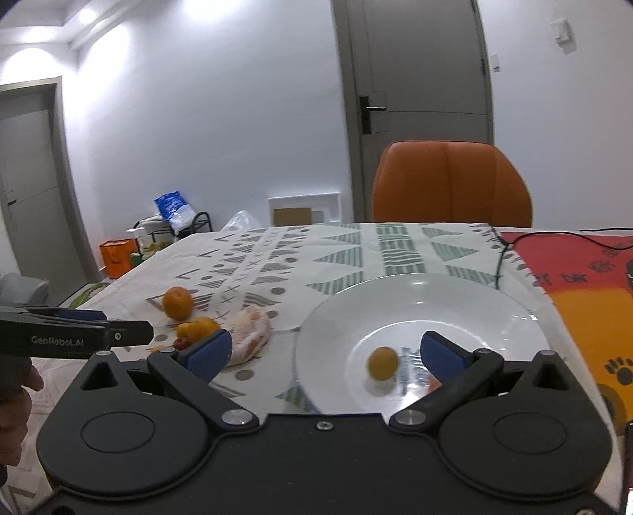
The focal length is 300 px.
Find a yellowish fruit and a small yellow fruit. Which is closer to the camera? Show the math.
Yellowish fruit: at (177, 301), depth ≈ 32.2 cm
Small yellow fruit: at (383, 360), depth ≈ 21.6 cm
Comparison: 21.6 < 32.2
Closer to the camera: small yellow fruit
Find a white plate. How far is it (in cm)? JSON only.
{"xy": [390, 311], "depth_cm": 28.6}
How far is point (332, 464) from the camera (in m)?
0.044
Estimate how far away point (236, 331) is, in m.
0.285
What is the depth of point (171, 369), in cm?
7.3
